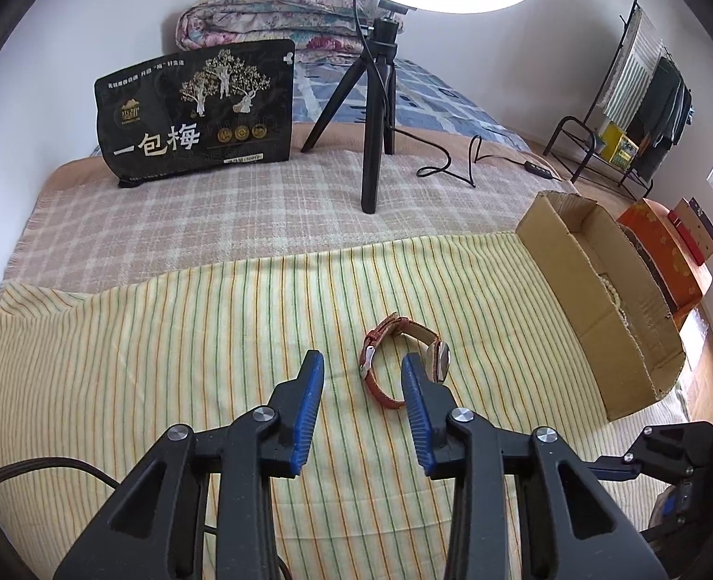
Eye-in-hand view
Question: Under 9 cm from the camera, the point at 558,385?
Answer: No

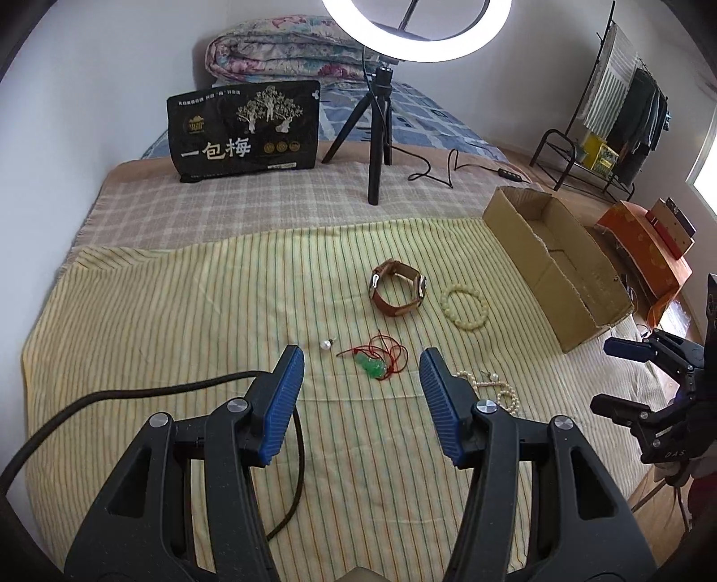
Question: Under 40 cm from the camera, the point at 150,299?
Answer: Yes

